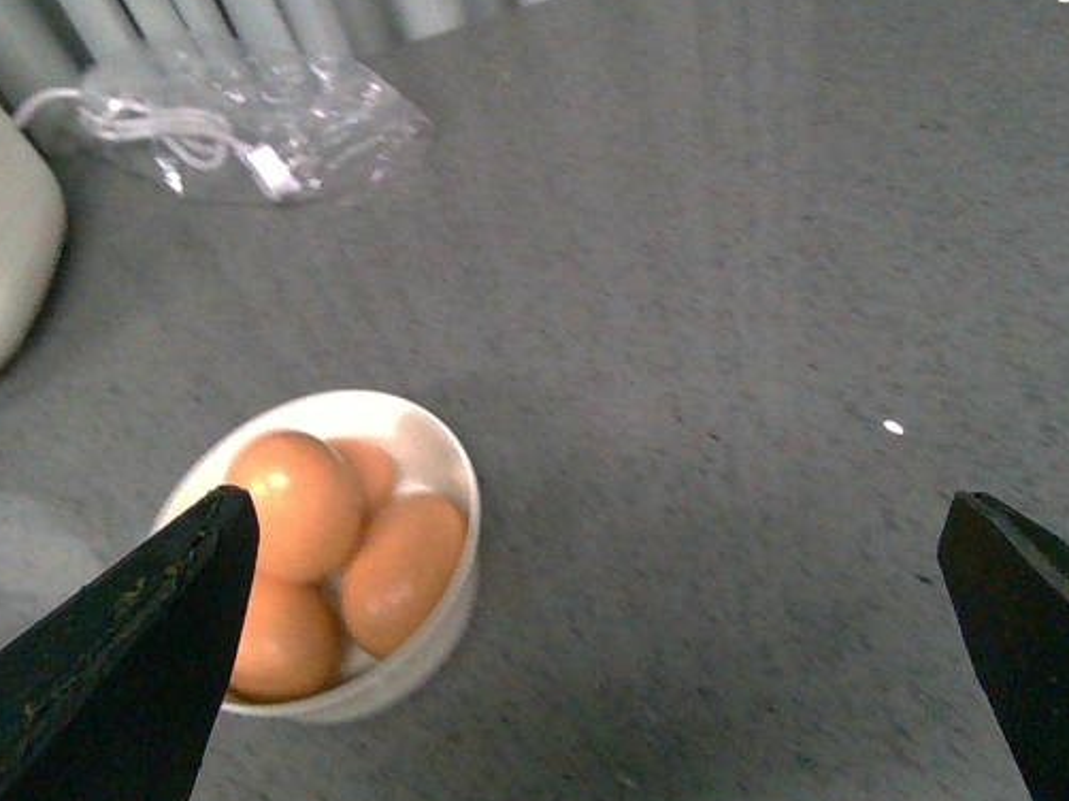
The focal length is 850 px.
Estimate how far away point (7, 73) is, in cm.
56.5
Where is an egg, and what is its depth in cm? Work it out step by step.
Pixel: (399, 574)
Edge pixels: (360, 645), (440, 497)
Span in the image = sqrt((440 - 360)^2 + (645 - 497)^2) = 168 px
Physical span ≈ 5.4 cm
Depth = focal length * physical span / span in the image = 850 * 5.4 / 168 = 27.3 cm
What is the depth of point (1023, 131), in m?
0.409
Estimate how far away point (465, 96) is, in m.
0.547
